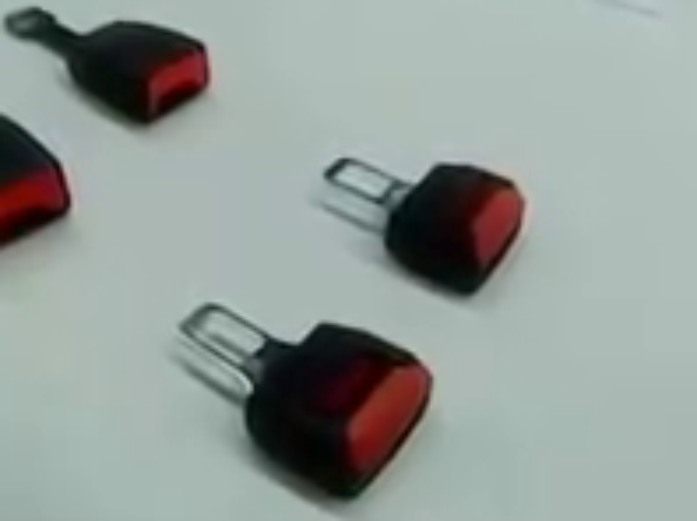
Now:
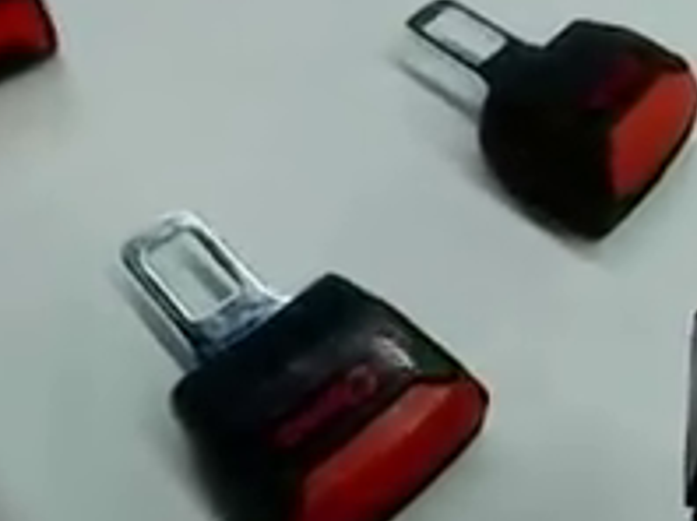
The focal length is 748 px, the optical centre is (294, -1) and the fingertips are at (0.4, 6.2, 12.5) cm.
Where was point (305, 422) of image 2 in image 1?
[340, 393]
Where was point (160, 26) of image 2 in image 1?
[138, 188]
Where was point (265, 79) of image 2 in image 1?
[230, 218]
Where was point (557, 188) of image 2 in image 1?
[442, 267]
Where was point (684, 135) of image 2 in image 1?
[516, 228]
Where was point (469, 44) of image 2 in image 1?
[367, 186]
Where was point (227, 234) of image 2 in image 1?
[243, 310]
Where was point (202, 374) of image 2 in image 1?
[265, 382]
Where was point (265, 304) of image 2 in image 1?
[285, 344]
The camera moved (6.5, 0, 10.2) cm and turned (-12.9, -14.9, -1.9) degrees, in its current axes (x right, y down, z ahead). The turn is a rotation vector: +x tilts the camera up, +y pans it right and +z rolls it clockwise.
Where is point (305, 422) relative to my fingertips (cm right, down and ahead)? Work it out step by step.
Same point in image 1: (340, 393)
Lens distortion: large, but it mostly cancels out here
Without the rotation = (340, 393) rotated by (12.9, 14.9, 1.9) degrees = (520, 214)
Parallax in x = 520 − 305 = 215 px
Pixels from centre = 520 − 294 = 226 px
Depth = (focal length × move right − pixels from centre × move ahead) ÷ parallax = (748 × 6.5 − 226 × 10.2) ÷ 215 = (4862 − 2305.2) ÷ 215 = 2556.8 ÷ 215 = 11.9 cm
Right of the camera ≈ 0.2 cm
Down from the camera ≈ 7.6 cm
Offset = (right, down, depth) − fingertips = (0.2, 7.6, 11.9) − (0.4, 6.2, 12.5) = (-0.2, 1.4, -0.6) cm
Is that point where the fingertips would close? maybe
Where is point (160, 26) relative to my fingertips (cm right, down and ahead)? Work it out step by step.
Same point in image 1: (138, 188)
Lens distortion: small
Without the rotation = (138, 188) rotated by (12.9, 14.9, 1.9) degrees = (334, 11)
Parallax in x = 334 − 160 = 174 px
Pixels from centre = 334 − 294 = 40 px
Depth = (focal length × move right − pixels from centre × move ahead) ÷ parallax = (748 × 6.5 − 40 × 10.2) ÷ 174 = (4862 − 408) ÷ 174 = 4454 ÷ 174 = 25.6 cm
Right of the camera = (x − centre x) × depth ÷ focal length = (160 − 294) × 25.6 ÷ 748 = -4.6 cm
Down from the camera = (y − centre y) × depth ÷ focal length = (26 − (-1)) × 25.6 ÷ 748 = 0.9 cm
Offset = (right, down, depth) − fingertips = (-4.6, 0.9, 25.6) − (0.4, 6.2, 12.5) = (-5.0, -5.3, 13.1) cm
Is that point where the fingertips would close? no
